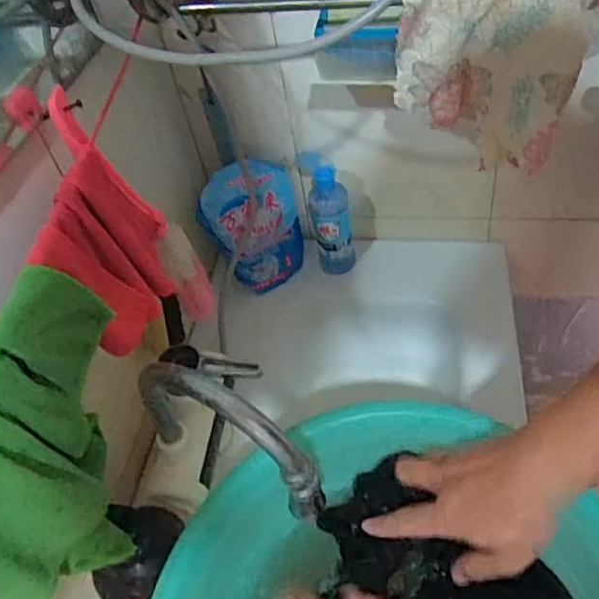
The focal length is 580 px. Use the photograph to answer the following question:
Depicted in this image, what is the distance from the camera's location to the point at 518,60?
1.533 feet

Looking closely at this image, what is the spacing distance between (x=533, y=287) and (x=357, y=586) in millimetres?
500

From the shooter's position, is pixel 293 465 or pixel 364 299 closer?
pixel 293 465

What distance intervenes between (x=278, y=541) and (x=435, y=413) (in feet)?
0.58

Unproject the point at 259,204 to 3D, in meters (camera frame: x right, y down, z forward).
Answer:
(-0.048, -0.123, 0.725)

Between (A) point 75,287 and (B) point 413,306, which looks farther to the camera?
(B) point 413,306

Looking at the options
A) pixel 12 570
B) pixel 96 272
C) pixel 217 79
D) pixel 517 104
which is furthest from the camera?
pixel 217 79

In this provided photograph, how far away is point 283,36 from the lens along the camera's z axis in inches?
23.95

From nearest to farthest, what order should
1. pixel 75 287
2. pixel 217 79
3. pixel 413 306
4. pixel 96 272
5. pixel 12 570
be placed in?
pixel 12 570, pixel 75 287, pixel 96 272, pixel 217 79, pixel 413 306

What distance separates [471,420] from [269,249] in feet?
1.16

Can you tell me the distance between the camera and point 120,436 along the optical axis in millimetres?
594

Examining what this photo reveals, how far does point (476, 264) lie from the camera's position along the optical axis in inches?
30.25

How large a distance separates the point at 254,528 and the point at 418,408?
0.17 metres

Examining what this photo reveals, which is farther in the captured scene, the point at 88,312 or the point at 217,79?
the point at 217,79

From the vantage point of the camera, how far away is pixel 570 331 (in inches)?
34.81

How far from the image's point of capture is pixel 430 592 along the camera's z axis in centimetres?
50.2

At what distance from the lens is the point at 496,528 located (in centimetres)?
42.0

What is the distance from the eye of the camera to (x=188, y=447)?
565 mm

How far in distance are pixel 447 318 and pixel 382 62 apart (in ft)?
1.13

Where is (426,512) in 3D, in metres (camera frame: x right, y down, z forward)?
(0.099, 0.158, 0.467)

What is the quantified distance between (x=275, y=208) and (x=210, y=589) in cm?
42.0

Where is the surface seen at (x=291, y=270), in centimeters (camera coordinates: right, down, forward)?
(-0.7, -4.4, 79.2)

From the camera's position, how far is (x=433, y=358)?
0.76 meters
